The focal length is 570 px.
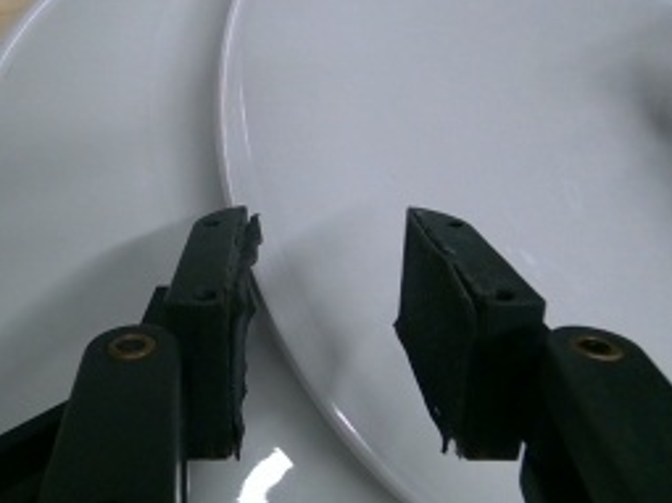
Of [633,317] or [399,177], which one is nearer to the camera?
[399,177]

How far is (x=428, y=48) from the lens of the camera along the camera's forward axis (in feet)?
0.547

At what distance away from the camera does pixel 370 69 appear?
14.9cm

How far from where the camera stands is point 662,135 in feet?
0.671

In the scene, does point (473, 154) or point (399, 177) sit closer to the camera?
point (399, 177)

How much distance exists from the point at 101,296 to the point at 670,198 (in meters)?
0.183

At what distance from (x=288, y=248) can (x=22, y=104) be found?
0.051 m

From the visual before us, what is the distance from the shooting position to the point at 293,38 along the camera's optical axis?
13.3cm

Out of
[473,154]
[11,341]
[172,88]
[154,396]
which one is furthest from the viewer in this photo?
[473,154]

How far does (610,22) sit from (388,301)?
154 mm

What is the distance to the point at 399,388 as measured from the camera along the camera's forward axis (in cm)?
10.1

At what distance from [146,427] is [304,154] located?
76 millimetres

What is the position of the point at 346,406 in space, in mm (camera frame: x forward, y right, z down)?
(95, 1, 25)

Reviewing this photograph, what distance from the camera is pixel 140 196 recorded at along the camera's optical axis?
92 mm

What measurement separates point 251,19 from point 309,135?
28 mm

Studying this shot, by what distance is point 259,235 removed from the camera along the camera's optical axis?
96 millimetres

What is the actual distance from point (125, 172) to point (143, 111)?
0.012 metres

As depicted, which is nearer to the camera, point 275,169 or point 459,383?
point 459,383

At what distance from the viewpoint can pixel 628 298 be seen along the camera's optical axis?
177mm

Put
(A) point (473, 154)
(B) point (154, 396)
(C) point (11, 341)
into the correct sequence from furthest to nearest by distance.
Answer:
(A) point (473, 154) > (C) point (11, 341) > (B) point (154, 396)

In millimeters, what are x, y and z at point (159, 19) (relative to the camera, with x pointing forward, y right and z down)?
(105, -34, -44)

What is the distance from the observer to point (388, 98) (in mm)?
150

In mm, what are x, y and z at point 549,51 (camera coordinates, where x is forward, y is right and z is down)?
(192, 69, -66)
